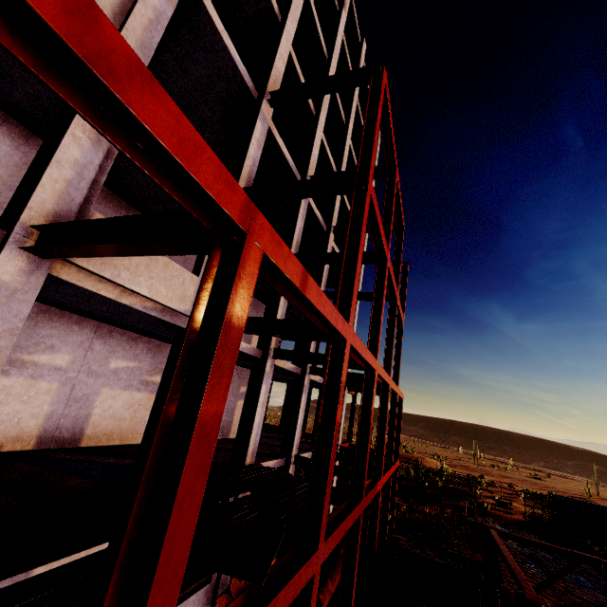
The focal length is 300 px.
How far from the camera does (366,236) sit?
25609 mm

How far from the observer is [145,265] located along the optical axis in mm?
6457

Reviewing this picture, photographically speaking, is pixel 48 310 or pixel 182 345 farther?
pixel 48 310

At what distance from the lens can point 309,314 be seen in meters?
5.29

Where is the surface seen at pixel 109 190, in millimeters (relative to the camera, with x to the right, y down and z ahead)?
(-6191, -3618, 9688)

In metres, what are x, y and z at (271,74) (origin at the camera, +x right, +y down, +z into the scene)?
(-1.10, -7.92, 10.50)

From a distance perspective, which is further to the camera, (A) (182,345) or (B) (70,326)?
(B) (70,326)

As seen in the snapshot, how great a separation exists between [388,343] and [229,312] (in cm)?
1239

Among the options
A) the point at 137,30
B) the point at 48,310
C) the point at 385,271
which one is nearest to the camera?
the point at 137,30

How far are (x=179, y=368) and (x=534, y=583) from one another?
71.4ft

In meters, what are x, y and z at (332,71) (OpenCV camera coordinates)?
(1.53, -12.30, 16.09)

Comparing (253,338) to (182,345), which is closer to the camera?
(182,345)

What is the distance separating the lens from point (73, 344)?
29.3ft

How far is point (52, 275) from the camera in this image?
16.6ft

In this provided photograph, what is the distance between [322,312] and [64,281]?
4.53 meters

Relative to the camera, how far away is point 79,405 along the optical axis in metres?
9.14

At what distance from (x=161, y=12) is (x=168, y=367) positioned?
7793mm

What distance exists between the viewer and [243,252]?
2.79 m

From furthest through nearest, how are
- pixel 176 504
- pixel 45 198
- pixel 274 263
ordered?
pixel 45 198
pixel 274 263
pixel 176 504

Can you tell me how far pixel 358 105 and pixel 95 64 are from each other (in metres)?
25.4

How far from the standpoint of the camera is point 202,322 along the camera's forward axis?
2838mm

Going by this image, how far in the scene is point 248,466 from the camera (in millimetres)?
9633

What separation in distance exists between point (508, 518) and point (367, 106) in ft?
111
